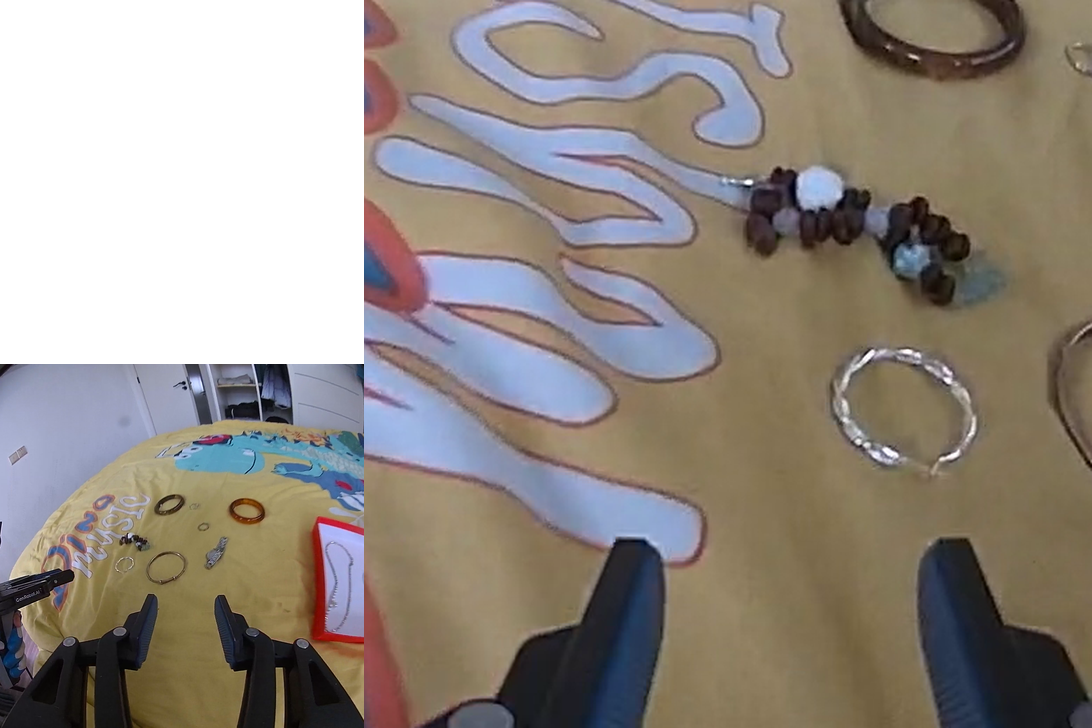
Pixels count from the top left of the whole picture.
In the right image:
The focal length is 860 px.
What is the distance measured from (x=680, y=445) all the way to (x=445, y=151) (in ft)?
0.387

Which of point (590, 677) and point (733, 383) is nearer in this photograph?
point (590, 677)

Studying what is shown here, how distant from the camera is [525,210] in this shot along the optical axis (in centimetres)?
23.5

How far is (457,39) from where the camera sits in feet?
0.910

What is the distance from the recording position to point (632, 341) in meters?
0.217

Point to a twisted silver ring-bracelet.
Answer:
(904,408)

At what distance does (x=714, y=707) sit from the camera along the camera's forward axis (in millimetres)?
172

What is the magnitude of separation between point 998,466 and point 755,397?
2.60 inches

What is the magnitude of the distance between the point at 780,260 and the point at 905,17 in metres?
0.146

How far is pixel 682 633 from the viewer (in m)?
0.179

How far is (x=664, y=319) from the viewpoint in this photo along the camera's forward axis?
0.730ft

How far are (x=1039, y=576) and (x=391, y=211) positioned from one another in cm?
19.9

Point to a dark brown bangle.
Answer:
(930, 18)

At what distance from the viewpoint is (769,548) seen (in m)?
0.192

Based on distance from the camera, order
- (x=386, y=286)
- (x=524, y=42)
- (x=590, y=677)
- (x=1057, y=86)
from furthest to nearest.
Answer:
(x=1057, y=86) > (x=524, y=42) > (x=386, y=286) > (x=590, y=677)

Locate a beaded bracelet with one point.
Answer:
(862, 230)

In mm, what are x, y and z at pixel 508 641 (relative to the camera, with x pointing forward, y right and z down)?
(173, -47, 59)

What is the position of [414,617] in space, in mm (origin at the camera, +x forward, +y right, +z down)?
(173, -69, 55)

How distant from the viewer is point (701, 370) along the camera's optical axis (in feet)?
0.708
